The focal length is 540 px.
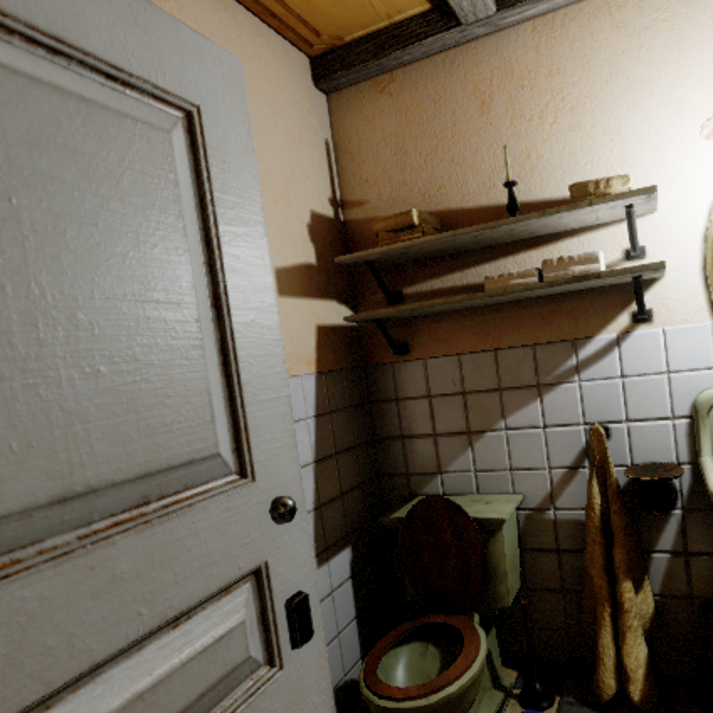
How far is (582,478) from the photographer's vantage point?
219 cm

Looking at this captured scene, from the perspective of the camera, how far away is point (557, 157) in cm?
219

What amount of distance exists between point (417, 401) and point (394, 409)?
14cm

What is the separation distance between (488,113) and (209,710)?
2.32 m

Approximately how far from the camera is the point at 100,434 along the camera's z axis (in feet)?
2.59

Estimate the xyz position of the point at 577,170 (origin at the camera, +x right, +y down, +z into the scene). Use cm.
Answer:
(92, -76, 215)

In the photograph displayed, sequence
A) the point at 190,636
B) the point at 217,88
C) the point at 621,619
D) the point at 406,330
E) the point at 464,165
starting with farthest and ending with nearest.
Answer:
the point at 406,330 → the point at 464,165 → the point at 621,619 → the point at 217,88 → the point at 190,636

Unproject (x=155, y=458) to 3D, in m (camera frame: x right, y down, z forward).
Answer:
(-0.30, 0.16, 0.86)

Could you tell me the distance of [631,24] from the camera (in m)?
2.03

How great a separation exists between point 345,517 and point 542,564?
3.00ft

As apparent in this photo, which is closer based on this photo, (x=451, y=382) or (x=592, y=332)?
(x=592, y=332)

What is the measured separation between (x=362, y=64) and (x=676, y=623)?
278cm

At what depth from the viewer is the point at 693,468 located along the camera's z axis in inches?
77.7

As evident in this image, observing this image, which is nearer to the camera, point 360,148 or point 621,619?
point 621,619

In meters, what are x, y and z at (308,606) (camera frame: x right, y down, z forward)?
(-0.09, 0.51, 1.09)

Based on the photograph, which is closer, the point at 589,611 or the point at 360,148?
the point at 589,611

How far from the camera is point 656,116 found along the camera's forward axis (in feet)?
6.55

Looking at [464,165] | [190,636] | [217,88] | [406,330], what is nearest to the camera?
[190,636]

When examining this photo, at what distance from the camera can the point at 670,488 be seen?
6.52 feet

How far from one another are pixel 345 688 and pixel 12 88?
232 centimetres

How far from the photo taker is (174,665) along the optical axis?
83 centimetres

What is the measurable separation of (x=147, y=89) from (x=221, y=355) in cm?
45

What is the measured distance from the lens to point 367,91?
2621 millimetres
